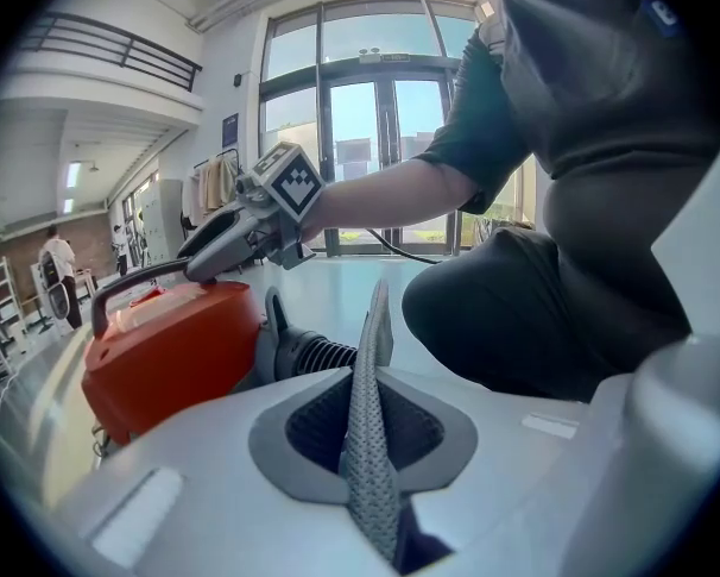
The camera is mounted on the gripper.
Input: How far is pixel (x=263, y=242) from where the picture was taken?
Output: 0.21 m
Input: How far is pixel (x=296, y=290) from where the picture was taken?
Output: 1.30 m
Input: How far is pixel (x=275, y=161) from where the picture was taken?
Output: 0.17 m
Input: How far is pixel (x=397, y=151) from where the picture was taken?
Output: 1.69 m
